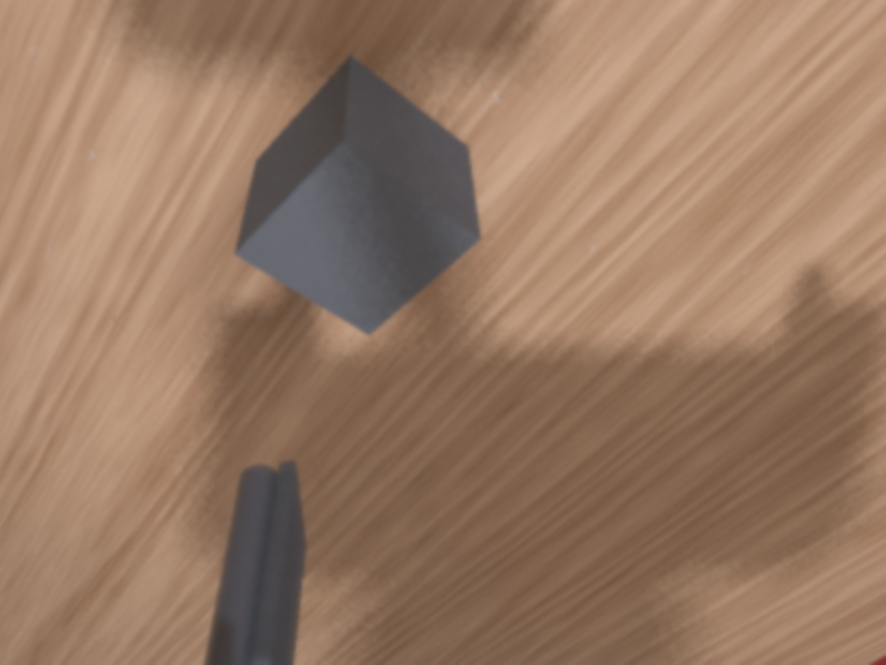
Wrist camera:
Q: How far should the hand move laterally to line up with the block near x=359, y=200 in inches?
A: left 1.9 in
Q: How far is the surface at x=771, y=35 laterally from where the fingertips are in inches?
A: right 1.6 in
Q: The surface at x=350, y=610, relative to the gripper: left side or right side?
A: left
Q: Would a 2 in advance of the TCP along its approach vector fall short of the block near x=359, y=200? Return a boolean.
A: true
